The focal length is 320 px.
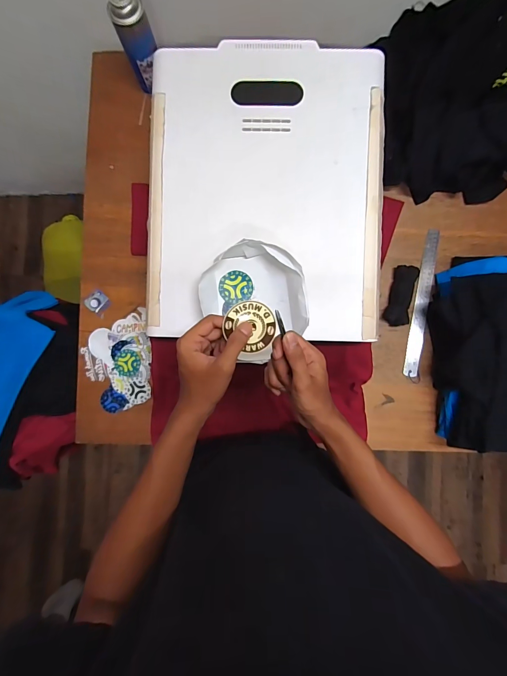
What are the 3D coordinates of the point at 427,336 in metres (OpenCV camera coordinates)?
(0.383, -0.004, 0.707)

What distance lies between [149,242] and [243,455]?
15.44 inches

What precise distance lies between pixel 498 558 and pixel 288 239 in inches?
71.16

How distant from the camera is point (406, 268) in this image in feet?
2.243

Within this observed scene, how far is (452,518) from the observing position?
1450 mm

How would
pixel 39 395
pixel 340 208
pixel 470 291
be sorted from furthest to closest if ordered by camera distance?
1. pixel 39 395
2. pixel 470 291
3. pixel 340 208

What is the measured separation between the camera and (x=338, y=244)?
0.547 meters

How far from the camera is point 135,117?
753mm

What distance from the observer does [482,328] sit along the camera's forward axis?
58.2 centimetres

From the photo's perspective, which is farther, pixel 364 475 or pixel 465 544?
pixel 465 544

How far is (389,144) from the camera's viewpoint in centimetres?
69.1

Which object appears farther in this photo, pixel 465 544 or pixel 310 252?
pixel 465 544

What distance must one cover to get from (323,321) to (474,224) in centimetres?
45.1

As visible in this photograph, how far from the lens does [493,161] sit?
64.6 cm

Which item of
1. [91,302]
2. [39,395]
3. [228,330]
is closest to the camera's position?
[228,330]

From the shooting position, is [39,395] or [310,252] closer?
[310,252]

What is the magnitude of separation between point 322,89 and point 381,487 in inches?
24.61

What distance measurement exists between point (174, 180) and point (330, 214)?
0.273m

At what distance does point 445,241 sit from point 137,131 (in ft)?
2.443

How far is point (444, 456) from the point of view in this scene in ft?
4.733

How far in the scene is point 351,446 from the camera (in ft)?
1.342

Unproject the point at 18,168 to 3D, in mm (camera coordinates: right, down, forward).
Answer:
(-1094, -790, 1499)

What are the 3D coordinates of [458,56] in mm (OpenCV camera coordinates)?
(381, -523, 598)
